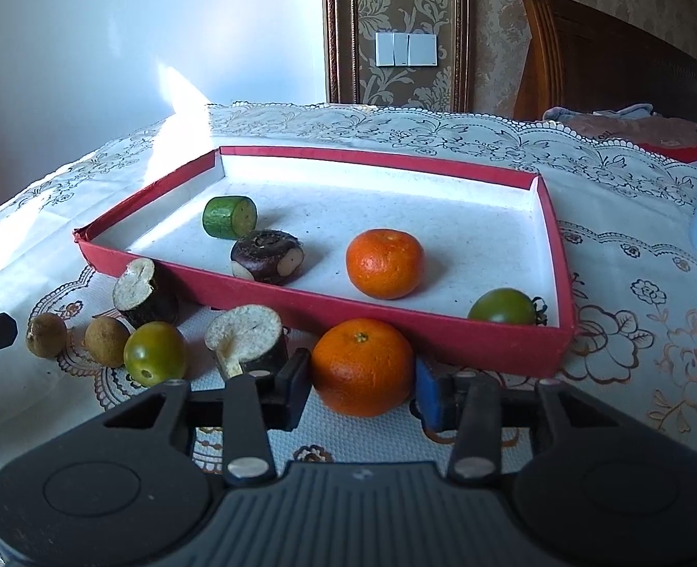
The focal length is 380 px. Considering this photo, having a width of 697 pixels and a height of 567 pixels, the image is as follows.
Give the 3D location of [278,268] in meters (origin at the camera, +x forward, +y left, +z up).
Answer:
(0.219, 0.040, 0.009)

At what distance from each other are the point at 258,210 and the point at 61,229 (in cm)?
22.1

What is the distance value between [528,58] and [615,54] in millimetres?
457

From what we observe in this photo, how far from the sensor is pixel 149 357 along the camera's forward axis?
6.25 inches

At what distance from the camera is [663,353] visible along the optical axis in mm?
163

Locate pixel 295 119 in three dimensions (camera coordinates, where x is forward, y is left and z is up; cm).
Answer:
(58.1, 8.8, 26.5)

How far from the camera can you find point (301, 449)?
149 mm

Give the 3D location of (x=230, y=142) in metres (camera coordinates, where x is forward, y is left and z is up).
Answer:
(0.492, 0.165, 0.193)

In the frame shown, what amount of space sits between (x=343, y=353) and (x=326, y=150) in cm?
25.1

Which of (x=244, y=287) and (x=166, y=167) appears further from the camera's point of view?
(x=166, y=167)

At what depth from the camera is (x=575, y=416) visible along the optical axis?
72mm

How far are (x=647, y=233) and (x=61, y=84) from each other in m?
1.15

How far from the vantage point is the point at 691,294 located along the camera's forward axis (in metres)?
0.20

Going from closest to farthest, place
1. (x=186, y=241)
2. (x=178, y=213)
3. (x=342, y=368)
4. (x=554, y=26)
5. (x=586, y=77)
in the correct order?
(x=342, y=368) < (x=186, y=241) < (x=178, y=213) < (x=554, y=26) < (x=586, y=77)

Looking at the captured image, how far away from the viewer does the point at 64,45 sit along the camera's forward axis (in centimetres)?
60.9

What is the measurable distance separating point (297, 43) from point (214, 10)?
227 millimetres

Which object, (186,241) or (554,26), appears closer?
(186,241)

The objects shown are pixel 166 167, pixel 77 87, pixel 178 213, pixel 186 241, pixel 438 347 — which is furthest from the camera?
pixel 77 87

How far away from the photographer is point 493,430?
6.8cm

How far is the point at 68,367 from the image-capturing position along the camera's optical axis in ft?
0.59

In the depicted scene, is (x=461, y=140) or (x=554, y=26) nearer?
(x=461, y=140)

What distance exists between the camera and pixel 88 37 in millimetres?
625

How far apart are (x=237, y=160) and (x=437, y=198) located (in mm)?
203
